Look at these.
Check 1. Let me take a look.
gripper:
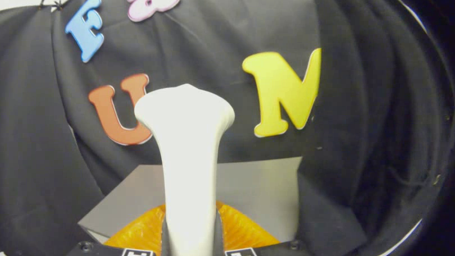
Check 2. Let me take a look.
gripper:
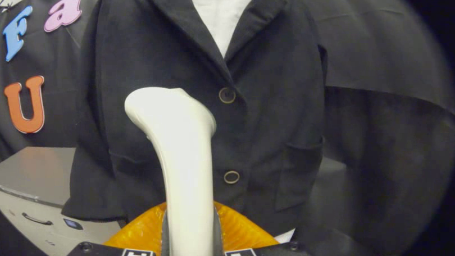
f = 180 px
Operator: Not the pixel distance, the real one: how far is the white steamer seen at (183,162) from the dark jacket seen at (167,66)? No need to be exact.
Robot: roughly 158 millimeters
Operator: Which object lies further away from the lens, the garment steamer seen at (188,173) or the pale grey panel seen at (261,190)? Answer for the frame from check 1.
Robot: the pale grey panel
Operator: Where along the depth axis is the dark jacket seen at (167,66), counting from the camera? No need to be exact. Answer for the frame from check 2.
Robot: roughly 210 millimeters
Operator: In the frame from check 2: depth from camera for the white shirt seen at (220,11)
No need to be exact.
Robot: roughly 231 millimeters
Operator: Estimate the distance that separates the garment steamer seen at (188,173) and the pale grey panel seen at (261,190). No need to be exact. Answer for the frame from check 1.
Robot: roughly 280 millimeters
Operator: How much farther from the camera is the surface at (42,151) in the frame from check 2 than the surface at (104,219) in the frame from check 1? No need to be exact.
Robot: 106 millimeters
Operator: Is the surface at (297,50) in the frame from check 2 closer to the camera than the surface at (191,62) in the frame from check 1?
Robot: yep
